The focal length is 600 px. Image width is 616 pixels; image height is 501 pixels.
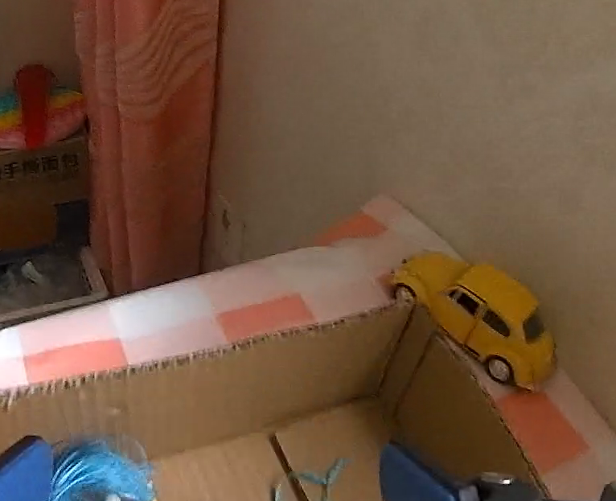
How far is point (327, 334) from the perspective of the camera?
25.7cm

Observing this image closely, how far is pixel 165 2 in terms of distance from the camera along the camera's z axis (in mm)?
623

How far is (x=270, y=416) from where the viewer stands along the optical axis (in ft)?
0.90

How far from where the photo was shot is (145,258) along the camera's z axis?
0.83 m

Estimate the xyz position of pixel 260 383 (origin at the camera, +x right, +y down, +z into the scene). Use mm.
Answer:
(-20, 57, 255)

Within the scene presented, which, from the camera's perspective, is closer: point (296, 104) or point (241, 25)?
point (296, 104)

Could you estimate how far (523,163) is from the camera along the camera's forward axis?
366 millimetres

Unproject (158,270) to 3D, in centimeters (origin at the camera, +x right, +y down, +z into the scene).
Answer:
(-21.9, 2.8, 85.8)

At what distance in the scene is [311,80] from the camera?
56.5 centimetres

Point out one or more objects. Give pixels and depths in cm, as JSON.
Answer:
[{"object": "cardboard box", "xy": [142, 398], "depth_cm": 22.8}]

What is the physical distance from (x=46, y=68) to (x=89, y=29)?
32.4cm

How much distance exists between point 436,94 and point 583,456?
0.26m

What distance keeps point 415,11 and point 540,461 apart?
1.040ft

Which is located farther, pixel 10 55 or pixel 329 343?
pixel 10 55

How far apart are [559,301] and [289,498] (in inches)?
8.38

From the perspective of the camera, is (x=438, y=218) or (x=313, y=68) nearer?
(x=438, y=218)

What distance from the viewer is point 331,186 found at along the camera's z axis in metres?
0.57

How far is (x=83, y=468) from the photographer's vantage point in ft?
0.71
